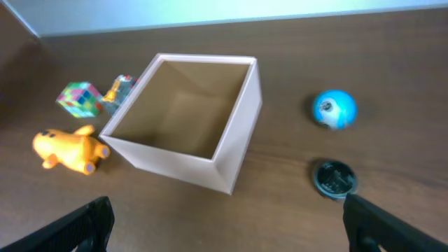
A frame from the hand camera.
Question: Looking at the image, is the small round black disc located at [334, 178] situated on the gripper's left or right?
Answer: Right

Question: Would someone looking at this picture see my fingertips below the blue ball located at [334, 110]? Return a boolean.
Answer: True

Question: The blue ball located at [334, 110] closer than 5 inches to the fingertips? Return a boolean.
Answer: False

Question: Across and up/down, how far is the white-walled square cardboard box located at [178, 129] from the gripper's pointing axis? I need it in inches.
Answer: Left: 3.4 inches, down: 4.7 inches

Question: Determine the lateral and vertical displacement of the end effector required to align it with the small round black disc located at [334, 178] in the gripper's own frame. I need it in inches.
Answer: Right: 5.8 inches, down: 4.6 inches

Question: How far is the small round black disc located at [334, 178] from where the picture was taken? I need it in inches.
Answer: About 11.7 inches

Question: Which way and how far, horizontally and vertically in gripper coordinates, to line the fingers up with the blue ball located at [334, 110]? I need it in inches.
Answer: Right: 6.4 inches, down: 1.8 inches

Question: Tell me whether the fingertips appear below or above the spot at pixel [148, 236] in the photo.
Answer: Above

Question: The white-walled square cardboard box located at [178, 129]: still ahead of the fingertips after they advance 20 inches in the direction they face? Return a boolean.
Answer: False

